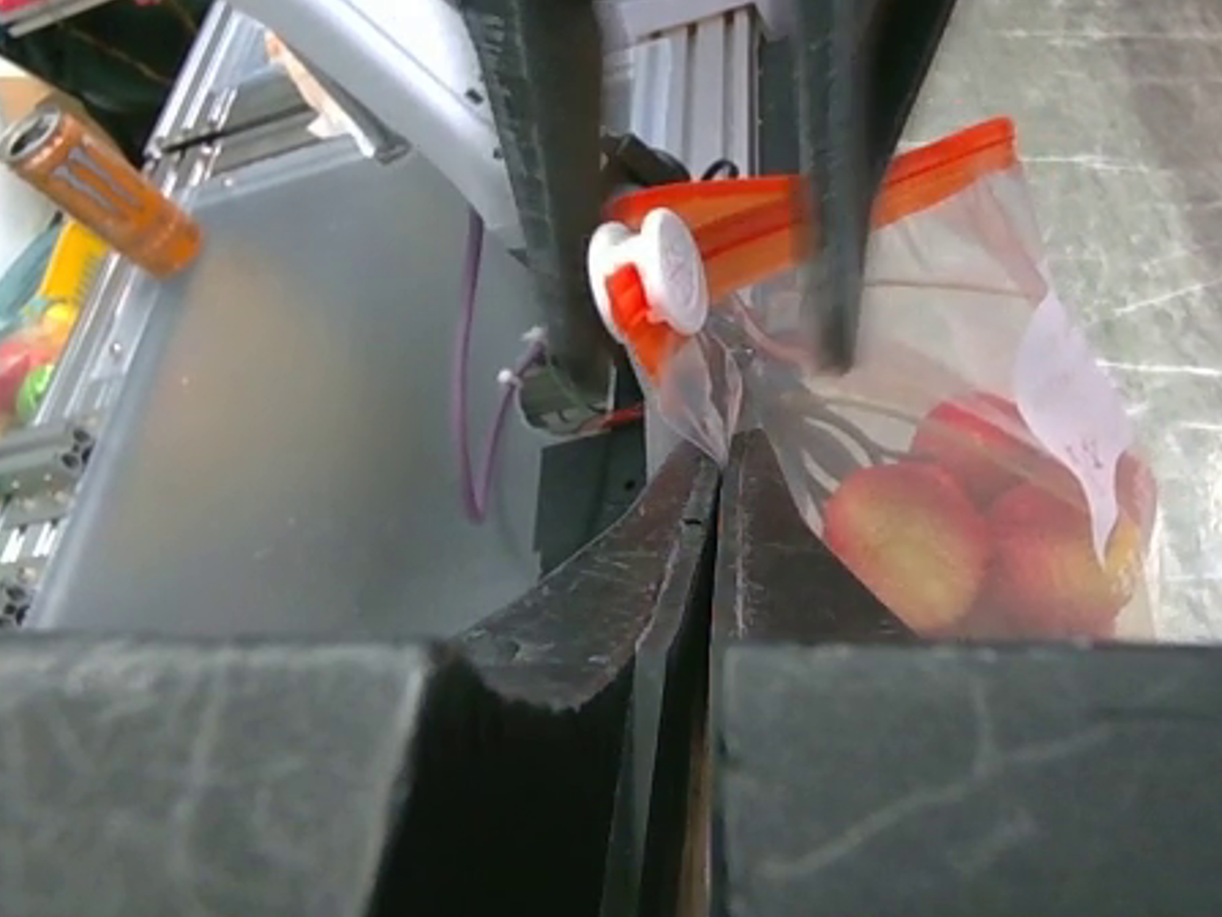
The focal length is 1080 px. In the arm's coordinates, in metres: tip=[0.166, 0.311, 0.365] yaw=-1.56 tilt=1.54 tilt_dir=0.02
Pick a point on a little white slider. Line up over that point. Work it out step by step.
Little white slider: pixel (647, 277)
Where the gripper would land: (1056, 898)
Gap right in the picture ≈ -0.001 m
Gap up in the picture ≈ 0.009 m
Picture right, in the arm's axes = (cos(yaw), sin(yaw)) = (cos(-1.56), sin(-1.56)) = (0.011, -1.000)
Picture up, in the arm's axes = (-sin(yaw), cos(yaw)) = (1.000, 0.011)
Move = gap right · picture right + gap up · picture up = -0.001 · (0.011, -1.000) + 0.009 · (1.000, 0.011) = (0.009, 0.001) m
New position = tip + move = (0.166, 0.311) + (0.009, 0.001) = (0.175, 0.312) m
Distance to move = √(0.009² + 0.001²) = 0.009 m
Lined up before moving (within 0.02 m)? 0.009 < 0.02, so yes
